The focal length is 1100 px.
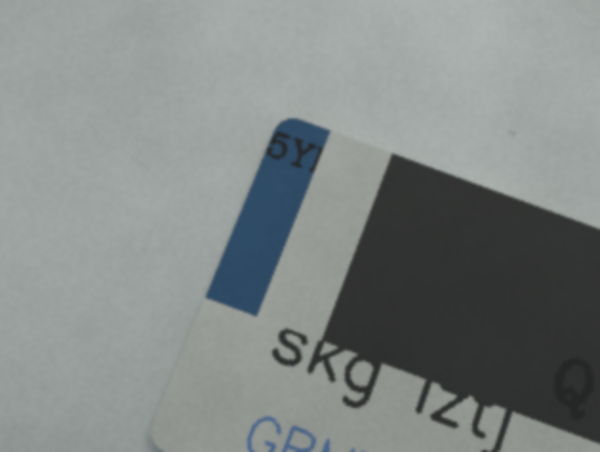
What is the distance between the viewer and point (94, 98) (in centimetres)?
17.7

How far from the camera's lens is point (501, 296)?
16.8 cm

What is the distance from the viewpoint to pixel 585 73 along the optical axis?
17.5 centimetres

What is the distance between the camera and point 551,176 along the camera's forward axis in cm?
17.2

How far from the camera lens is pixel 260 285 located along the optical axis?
0.170 m

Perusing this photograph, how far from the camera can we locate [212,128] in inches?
6.92
